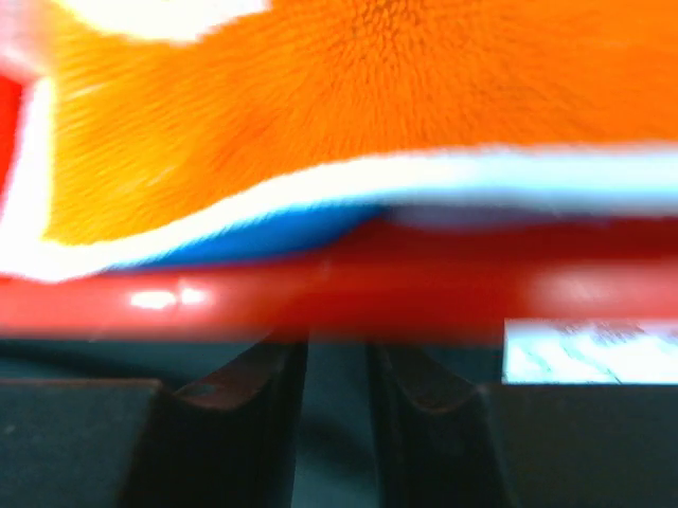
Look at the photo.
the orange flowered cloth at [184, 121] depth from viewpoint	87 millimetres.
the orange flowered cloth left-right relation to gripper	Left.
